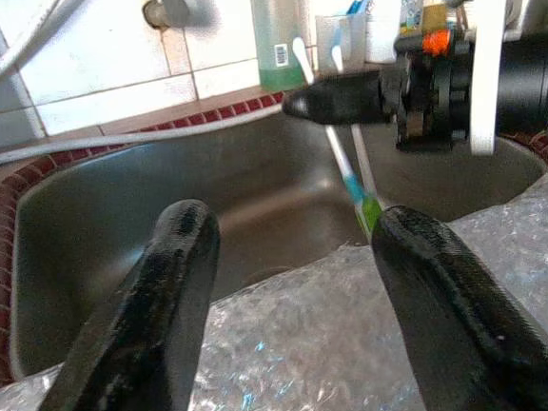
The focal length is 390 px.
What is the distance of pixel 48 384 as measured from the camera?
0.111 metres

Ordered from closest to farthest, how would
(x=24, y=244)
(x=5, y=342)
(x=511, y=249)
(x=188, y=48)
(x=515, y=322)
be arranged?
(x=515, y=322) < (x=511, y=249) < (x=5, y=342) < (x=24, y=244) < (x=188, y=48)

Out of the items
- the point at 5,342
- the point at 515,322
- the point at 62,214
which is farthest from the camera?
the point at 62,214

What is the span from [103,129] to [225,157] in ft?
0.487

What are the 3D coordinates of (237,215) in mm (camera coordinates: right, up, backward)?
(-50, -14, -523)

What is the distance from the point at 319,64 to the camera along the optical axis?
1.869 ft

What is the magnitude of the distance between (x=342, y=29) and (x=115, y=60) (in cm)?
29.9

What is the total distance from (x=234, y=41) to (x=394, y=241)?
50.7cm

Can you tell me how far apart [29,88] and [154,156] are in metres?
0.159

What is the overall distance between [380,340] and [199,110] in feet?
1.359

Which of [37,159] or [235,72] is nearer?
[37,159]

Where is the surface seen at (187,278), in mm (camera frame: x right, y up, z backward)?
(-16, -13, -69)

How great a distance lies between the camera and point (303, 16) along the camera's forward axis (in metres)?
0.569

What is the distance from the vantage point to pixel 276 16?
484 millimetres

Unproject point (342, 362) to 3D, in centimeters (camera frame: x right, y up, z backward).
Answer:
(2.2, -4.9, -11.9)

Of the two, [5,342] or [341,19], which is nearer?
[5,342]

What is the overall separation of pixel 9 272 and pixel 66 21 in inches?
12.23

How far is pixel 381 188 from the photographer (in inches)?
20.03

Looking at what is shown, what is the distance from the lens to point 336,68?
55.2cm

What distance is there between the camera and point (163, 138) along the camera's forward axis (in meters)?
0.432

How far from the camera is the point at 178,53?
49.9cm

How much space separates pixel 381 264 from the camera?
10.1cm

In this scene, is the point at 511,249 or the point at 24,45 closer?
the point at 511,249
